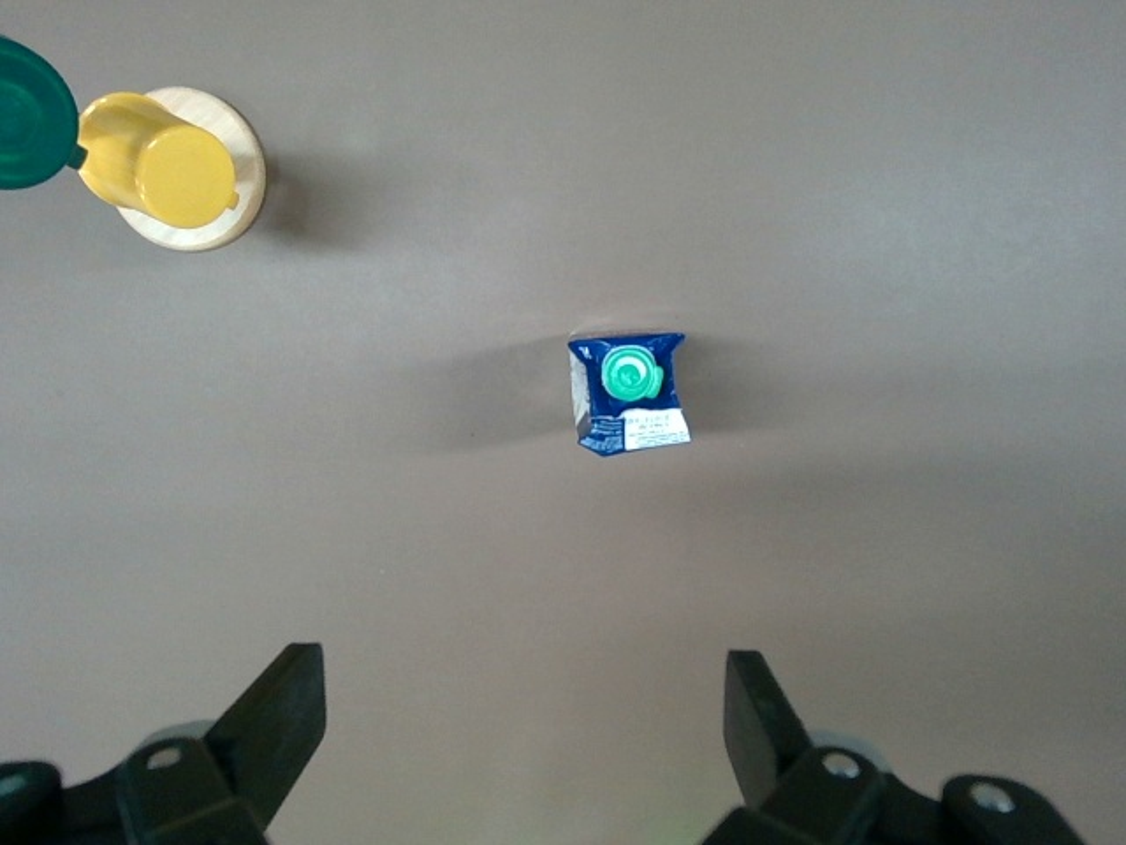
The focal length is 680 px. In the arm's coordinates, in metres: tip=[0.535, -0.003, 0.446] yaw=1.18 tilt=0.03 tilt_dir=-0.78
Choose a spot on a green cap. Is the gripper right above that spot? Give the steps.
Green cap: pixel (630, 374)
Spot straight below the gripper: (564, 439)
Offset right in the picture ≈ 0.044 m
Offset up in the picture ≈ 0.066 m
Picture right, in the arm's axes = (cos(yaw), sin(yaw)) = (cos(1.18), sin(1.18)) = (0.381, 0.925)
Picture up, in the arm's axes = (-sin(yaw), cos(yaw)) = (-0.925, 0.381)
Move = offset right · picture right + offset up · picture up = 0.044 · (0.381, 0.925) + 0.066 · (-0.925, 0.381) = (-0.044, 0.066) m
Target = tip + move = (0.535, -0.003) + (-0.044, 0.066) = (0.491, 0.063) m
Distance to move = √((-0.044)² + 0.066²) = 0.079 m
Lined up (within 0.02 m)? 0.079 ≥ 0.02, so no
